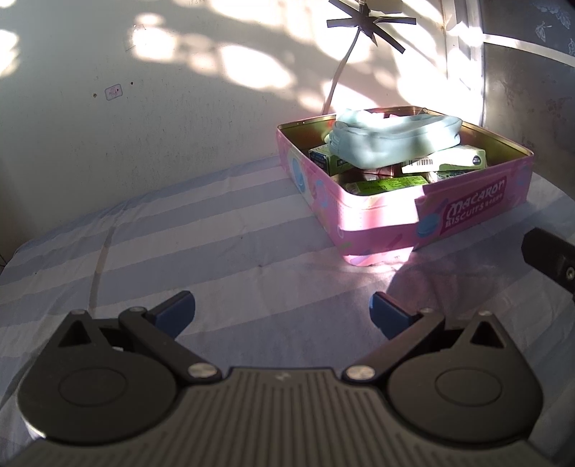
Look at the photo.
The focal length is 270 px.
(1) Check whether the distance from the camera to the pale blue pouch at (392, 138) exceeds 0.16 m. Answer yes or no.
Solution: Yes.
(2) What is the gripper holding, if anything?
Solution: Nothing, its jaws are empty
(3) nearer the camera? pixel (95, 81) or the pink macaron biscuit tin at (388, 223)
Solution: pink macaron biscuit tin at (388, 223)
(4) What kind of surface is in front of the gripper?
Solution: It is a wide, flat surface covered with a pale striped cloth, next to a light-coloured wall.
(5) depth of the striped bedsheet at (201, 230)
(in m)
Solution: 0.335
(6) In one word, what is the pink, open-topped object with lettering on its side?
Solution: Tin
